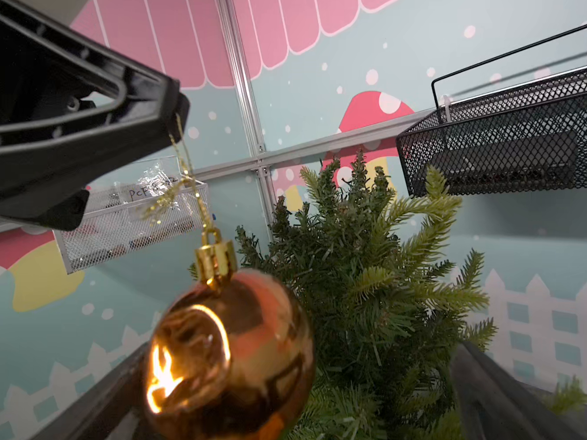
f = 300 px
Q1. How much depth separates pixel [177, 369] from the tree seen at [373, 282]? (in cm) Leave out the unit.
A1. 9.7

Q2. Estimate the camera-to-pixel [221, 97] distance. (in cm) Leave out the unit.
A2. 80.2

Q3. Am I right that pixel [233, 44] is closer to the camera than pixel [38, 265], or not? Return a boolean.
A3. False

